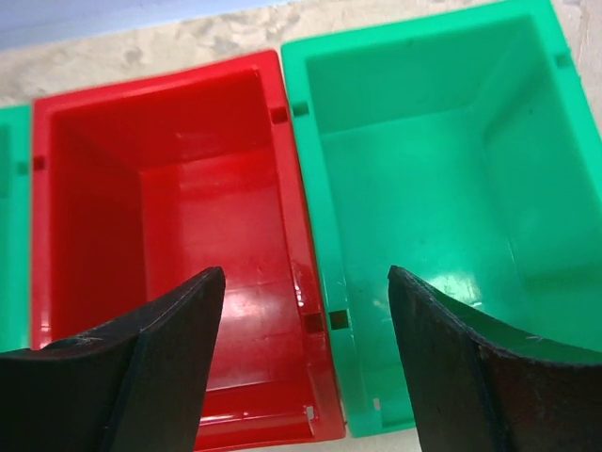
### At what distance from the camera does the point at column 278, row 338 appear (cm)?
21.2 centimeters

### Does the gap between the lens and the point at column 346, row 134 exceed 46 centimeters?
nope

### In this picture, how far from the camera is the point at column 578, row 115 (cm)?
14.8 centimeters

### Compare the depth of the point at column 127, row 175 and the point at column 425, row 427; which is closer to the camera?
the point at column 425, row 427

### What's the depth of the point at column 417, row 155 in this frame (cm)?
23.1 centimeters

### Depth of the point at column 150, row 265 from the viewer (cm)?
23.0 centimeters

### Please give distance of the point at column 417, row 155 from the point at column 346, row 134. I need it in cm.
4.6 centimeters

